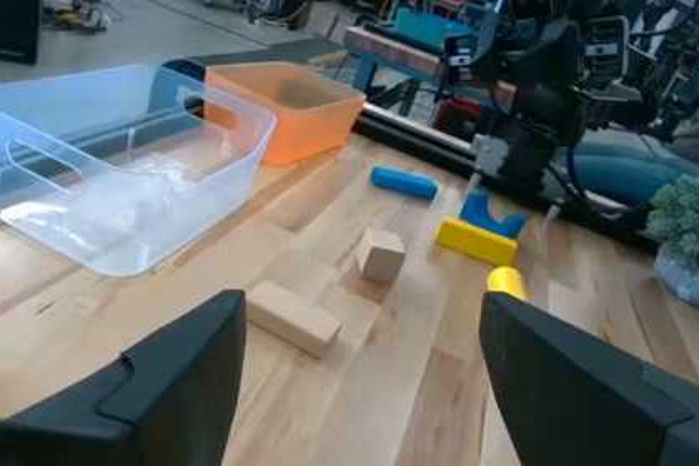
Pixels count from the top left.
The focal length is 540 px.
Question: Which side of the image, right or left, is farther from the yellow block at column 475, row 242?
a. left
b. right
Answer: a

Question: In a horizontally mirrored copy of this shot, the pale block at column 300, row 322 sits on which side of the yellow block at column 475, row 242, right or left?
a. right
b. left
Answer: a

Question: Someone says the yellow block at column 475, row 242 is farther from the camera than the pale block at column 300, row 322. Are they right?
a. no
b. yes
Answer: b

